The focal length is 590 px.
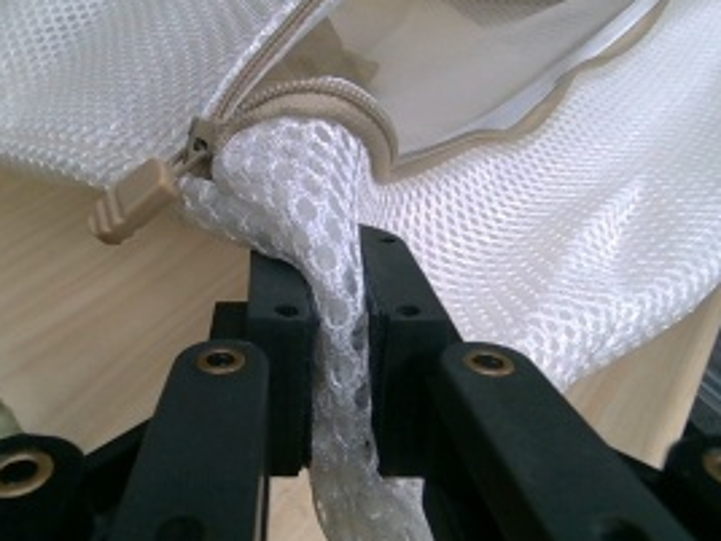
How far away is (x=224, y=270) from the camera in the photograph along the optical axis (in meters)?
0.288

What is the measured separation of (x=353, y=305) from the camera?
95 mm

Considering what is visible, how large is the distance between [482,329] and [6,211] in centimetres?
23.3

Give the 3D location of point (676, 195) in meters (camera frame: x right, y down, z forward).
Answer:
(0.101, -0.024, 0.204)

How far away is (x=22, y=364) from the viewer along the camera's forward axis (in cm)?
22.6

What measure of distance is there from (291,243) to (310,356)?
0.020 meters

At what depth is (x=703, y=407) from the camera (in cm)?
123.7

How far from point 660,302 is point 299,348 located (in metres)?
0.120

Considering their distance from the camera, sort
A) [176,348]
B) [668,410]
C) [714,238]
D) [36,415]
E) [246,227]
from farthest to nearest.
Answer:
[668,410], [176,348], [36,415], [714,238], [246,227]

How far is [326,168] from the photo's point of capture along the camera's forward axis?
0.110 m

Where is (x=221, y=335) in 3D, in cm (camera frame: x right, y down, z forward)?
(-2.2, 1.0, 8.9)

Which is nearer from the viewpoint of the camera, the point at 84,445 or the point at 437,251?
the point at 437,251

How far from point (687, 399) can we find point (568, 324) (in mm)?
256

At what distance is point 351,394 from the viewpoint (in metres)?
0.091

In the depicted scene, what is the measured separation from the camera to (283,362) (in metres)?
0.084

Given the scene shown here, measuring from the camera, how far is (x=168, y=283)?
272 mm

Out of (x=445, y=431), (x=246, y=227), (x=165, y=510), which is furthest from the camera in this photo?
(x=246, y=227)

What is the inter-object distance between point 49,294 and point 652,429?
1.039ft

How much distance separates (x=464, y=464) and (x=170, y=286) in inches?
8.96

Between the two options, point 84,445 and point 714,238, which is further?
point 84,445

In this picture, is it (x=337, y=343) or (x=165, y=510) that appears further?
(x=337, y=343)

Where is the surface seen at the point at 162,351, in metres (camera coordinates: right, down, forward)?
(-0.089, 0.036, 0.252)

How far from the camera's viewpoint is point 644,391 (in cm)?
34.9
